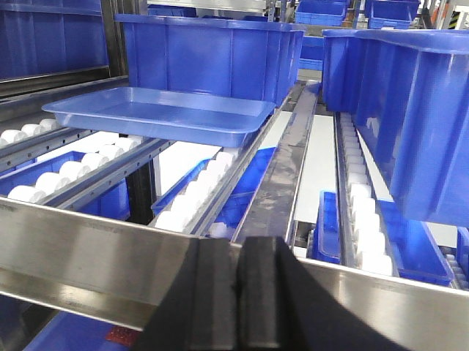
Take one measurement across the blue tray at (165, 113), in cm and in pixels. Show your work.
Actual size ≈ 32.8 cm
Endpoints: (55, 101), (260, 125)
Size in the image = √((260 - 55)² + (125 - 101)²) = 206 px
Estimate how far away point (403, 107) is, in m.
0.37
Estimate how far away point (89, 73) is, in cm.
92.1
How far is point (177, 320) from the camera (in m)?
0.07
